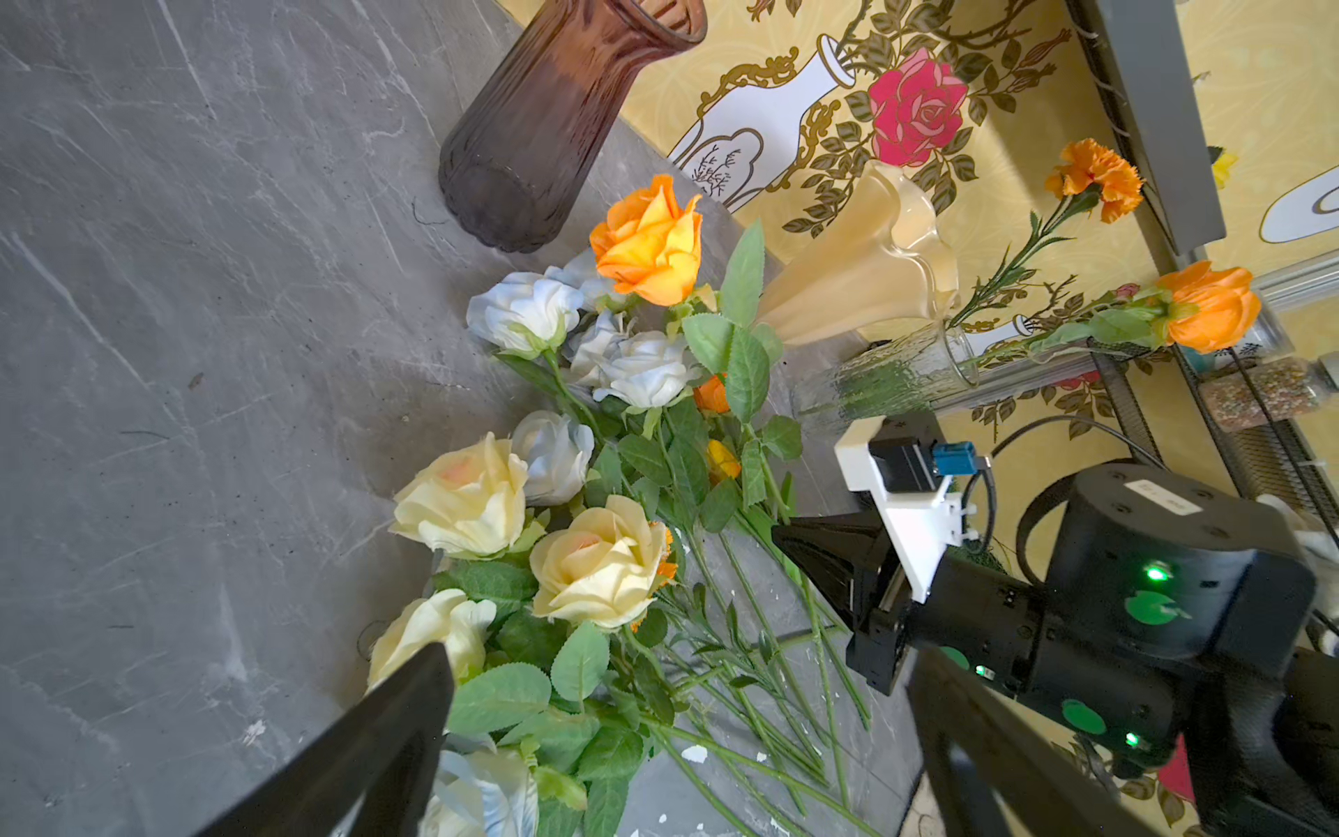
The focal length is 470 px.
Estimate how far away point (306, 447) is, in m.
0.27
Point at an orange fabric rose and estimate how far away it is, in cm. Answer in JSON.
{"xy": [1099, 167], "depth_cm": 39.8}
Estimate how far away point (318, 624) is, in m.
0.25
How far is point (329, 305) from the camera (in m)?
0.30
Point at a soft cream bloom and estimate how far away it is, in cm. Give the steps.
Pixel: (597, 562)
Edge pixels: (534, 548), (656, 570)
Apparent size = sqrt((656 - 534)^2 + (570 - 548)^2) = 124 px
Physical size: about 7.2 cm
Depth = focal length * physical size / apparent size = 470 * 7.2 / 124 = 27.3 cm
